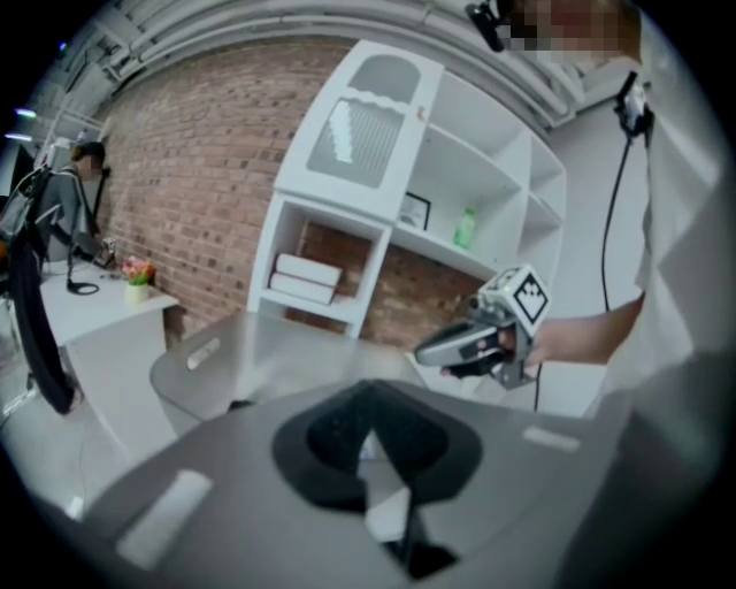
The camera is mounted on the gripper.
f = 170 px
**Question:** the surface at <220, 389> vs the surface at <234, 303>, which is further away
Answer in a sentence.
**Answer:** Of the surface at <220, 389> and the surface at <234, 303>, the more distant from the viewpoint is the surface at <234, 303>.

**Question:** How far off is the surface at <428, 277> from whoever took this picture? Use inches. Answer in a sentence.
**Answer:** From where the picture was taken, the surface at <428, 277> is about 29.8 inches away.

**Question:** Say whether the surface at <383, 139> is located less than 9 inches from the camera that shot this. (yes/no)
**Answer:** No

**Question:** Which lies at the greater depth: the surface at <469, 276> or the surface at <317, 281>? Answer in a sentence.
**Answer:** Of the two, the surface at <469, 276> and the surface at <317, 281>, the farther is the surface at <469, 276>.

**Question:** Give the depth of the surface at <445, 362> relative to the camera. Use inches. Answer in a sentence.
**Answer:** The estimated depth of the surface at <445, 362> from the camera is 7.6 inches.

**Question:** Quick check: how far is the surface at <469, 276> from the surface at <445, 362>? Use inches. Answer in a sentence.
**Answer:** The distance of the surface at <469, 276> from the surface at <445, 362> is about 28.9 inches.

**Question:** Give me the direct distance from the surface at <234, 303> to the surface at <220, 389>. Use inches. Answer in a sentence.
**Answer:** From the surface at <234, 303> to the surface at <220, 389> it is 22.6 inches.

